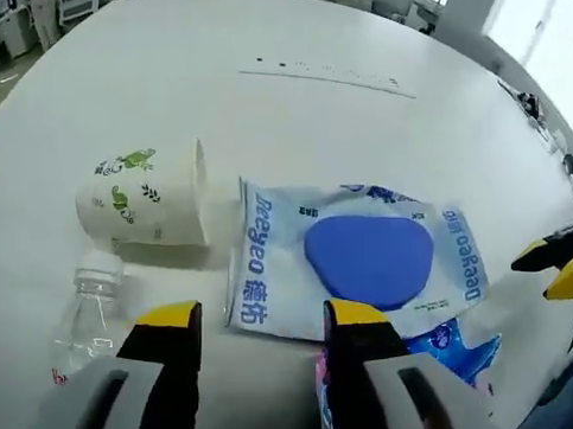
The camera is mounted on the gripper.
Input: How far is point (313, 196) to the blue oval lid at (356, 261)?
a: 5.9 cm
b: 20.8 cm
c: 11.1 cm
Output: a
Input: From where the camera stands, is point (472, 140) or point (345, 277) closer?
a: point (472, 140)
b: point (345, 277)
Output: b
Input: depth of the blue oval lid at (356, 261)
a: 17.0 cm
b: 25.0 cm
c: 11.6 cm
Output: a
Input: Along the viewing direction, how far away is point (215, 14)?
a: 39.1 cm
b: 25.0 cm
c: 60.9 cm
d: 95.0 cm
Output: a
